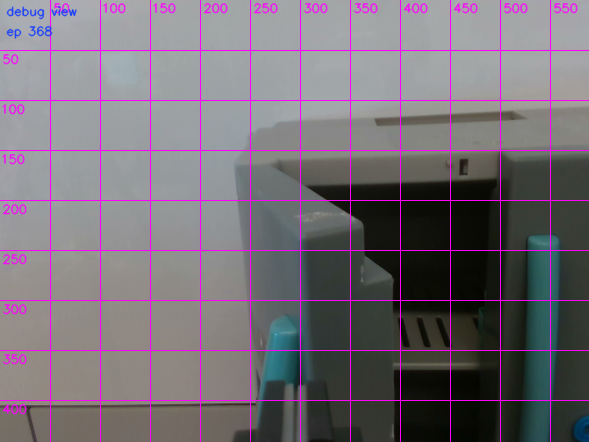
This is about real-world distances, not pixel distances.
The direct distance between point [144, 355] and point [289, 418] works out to 497 mm.
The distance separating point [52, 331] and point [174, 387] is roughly 138 mm.
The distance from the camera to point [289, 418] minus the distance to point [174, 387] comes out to -475 mm.
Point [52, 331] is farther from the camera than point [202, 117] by 102 mm.
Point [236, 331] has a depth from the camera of 579 mm.
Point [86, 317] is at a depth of 580 mm.
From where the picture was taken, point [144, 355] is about 593 mm away.
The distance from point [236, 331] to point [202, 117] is 224 mm.
